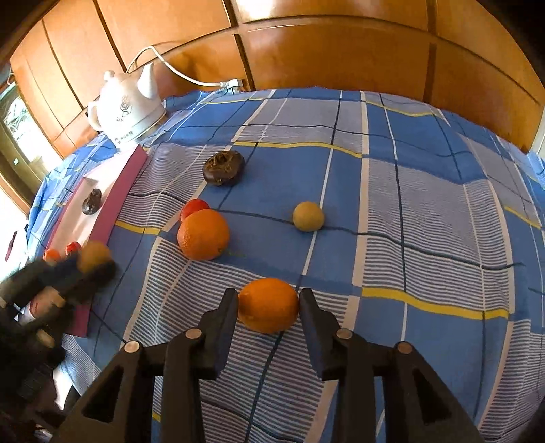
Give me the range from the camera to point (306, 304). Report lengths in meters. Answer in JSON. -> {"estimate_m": 0.103}
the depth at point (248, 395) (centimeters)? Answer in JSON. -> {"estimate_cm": 10.3}
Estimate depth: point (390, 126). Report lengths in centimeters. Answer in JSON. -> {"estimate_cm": 22.9}
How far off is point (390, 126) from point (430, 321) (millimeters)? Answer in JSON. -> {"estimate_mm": 256}
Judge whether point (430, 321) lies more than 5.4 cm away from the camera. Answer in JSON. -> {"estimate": true}
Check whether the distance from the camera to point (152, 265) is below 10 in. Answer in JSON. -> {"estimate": true}
